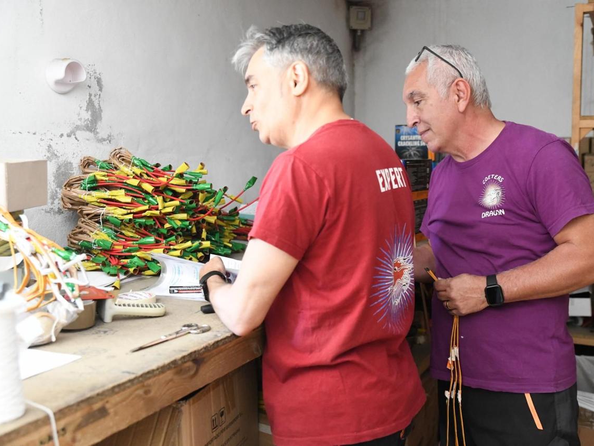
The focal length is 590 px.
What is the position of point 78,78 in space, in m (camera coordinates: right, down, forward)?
(-0.75, -0.50, 2.04)

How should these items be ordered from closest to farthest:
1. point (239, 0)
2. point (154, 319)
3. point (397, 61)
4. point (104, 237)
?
point (154, 319) < point (104, 237) < point (239, 0) < point (397, 61)

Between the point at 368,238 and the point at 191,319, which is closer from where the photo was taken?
the point at 368,238

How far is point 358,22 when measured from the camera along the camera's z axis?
4092 mm

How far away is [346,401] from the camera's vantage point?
1.20 metres

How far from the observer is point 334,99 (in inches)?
50.4

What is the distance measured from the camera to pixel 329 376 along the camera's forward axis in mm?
1201

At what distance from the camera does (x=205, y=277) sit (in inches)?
55.4

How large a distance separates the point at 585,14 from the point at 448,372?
1.67 metres

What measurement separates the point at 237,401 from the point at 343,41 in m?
3.01

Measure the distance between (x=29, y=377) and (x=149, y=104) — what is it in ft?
5.31

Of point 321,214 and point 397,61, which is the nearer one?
point 321,214

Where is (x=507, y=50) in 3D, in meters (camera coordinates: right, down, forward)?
(1.35, -1.10, 3.76)

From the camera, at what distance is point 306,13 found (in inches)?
142

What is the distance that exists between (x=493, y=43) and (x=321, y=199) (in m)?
3.15

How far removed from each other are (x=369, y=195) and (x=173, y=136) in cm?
159

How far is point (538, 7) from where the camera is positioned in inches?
144

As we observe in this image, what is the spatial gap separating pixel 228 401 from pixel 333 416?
510 mm

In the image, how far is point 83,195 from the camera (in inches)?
74.9

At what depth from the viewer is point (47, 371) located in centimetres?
105

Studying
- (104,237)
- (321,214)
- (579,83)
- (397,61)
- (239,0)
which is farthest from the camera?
(397,61)

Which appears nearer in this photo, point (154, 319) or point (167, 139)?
point (154, 319)

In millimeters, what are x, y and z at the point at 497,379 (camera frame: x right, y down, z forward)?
(562, 438, 1655)
